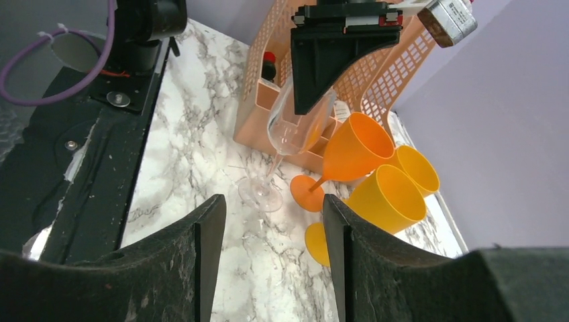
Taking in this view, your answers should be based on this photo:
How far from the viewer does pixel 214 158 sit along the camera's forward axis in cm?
45.8

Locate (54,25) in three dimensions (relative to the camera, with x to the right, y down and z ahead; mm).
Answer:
(-356, -211, 443)

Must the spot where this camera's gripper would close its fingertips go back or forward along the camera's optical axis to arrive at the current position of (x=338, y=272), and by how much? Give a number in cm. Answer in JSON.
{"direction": "back", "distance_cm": 4.3}

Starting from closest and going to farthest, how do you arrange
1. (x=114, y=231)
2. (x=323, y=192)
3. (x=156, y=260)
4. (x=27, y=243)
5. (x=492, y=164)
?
(x=156, y=260), (x=27, y=243), (x=114, y=231), (x=323, y=192), (x=492, y=164)

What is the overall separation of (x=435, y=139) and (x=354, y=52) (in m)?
0.700

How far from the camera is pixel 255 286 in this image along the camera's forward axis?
1.211ft

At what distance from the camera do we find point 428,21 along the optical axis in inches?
10.27

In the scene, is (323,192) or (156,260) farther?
(323,192)

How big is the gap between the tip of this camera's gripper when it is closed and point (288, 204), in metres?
0.336

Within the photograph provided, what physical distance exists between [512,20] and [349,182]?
0.629m

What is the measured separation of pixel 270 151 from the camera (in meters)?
0.520

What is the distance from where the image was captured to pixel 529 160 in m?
0.638

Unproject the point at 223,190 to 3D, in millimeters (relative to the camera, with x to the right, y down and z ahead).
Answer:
(-92, 40, 431)

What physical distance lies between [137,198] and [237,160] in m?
0.168

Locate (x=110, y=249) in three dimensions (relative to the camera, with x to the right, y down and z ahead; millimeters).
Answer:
(-189, 93, 311)

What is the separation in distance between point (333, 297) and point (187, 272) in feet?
1.254

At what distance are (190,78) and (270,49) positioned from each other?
25.1cm

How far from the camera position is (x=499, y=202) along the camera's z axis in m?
0.672

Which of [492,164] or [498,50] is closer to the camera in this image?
[492,164]

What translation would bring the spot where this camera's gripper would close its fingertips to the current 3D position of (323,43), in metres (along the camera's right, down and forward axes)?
(0.041, -0.133, 0.130)

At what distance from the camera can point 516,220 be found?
2.080 feet

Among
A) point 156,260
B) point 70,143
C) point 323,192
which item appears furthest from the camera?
point 323,192

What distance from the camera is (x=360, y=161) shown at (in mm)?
395

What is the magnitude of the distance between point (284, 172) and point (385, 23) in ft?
1.036

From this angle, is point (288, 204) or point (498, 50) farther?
point (498, 50)

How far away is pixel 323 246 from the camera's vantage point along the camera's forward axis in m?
0.458

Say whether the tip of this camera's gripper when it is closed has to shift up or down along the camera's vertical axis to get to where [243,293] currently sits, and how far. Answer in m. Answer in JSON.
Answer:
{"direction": "down", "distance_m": 0.142}
